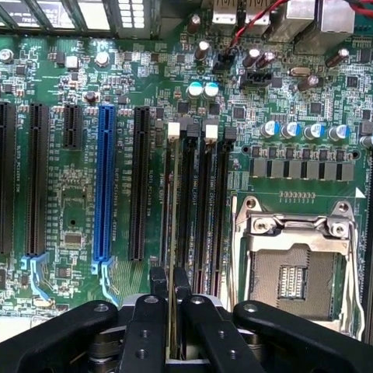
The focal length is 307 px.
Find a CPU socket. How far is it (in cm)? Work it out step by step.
Position in the image: (291, 271)
Endpoints: (229, 262), (356, 269)
Size in pixels = sqrt((356 - 229)^2 + (269 - 262)^2) = 127 px
Actual size: about 7.6 cm
Depth = focal length * actual size / size in pixels = 307 * 7.6 / 127 = 18.4 cm
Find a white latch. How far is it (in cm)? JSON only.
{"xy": [173, 131], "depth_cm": 16.6}
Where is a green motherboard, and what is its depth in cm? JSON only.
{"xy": [74, 256], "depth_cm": 18.8}
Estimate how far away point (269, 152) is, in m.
0.18
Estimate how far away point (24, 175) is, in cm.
18.6
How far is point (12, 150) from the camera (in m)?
0.18
